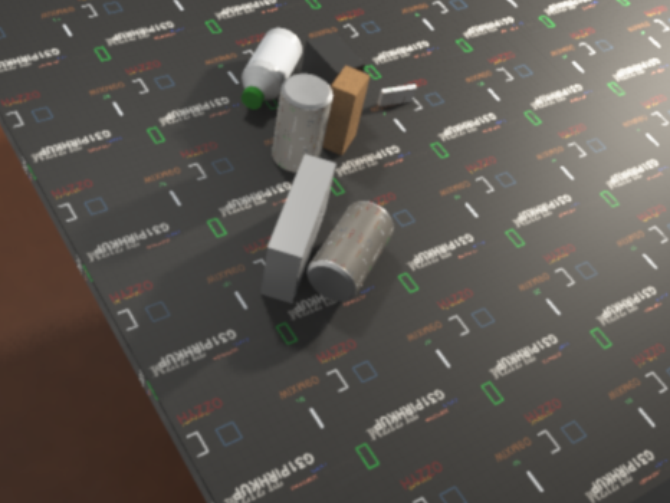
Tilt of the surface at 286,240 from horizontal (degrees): 0 deg
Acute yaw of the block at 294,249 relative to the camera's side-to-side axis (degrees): 76 deg
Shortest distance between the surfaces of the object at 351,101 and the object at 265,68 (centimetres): 8.4 cm
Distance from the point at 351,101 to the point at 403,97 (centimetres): 17.8 cm
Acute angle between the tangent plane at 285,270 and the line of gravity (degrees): 0 deg
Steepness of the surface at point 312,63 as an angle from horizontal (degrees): 90 deg
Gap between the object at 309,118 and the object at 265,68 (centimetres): 5.2 cm
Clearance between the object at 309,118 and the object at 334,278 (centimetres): 10.3 cm
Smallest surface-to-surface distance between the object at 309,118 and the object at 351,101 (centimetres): 0.9 cm
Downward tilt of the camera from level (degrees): 50 deg
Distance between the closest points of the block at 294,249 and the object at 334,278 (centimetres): 0.6 cm
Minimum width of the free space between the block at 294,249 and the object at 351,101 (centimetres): 10.9 cm
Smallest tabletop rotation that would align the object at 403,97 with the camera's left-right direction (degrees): 21 deg
